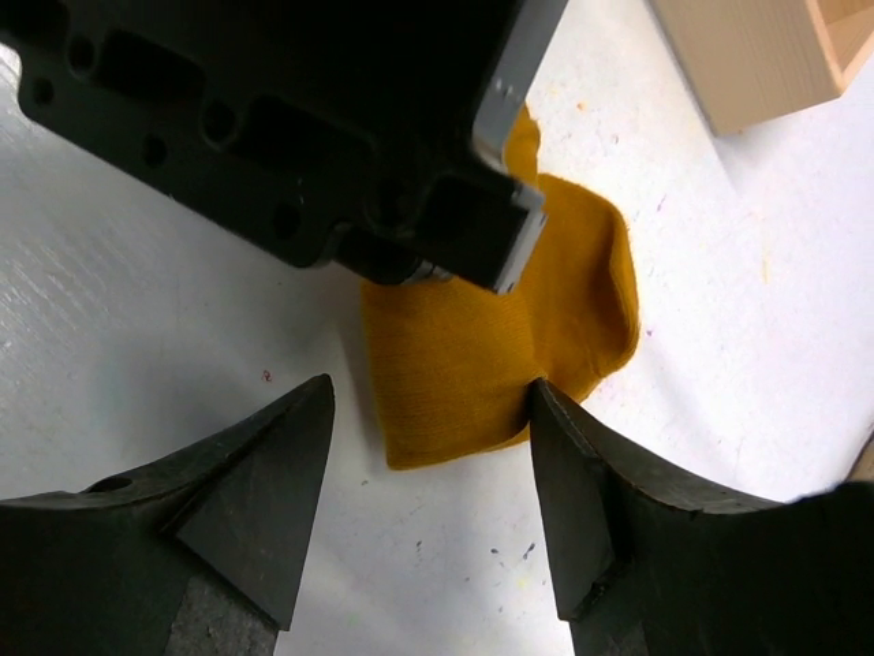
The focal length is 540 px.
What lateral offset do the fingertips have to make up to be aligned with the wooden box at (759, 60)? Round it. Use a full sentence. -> The horizontal offset in the image from the tool tip to the wooden box at (759, 60) is 13 centimetres right.
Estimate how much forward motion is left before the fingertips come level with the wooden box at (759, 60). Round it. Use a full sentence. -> Ignoring sideways offset, the wooden box at (759, 60) is ahead of the fingertips along the tool axis by 14 centimetres.
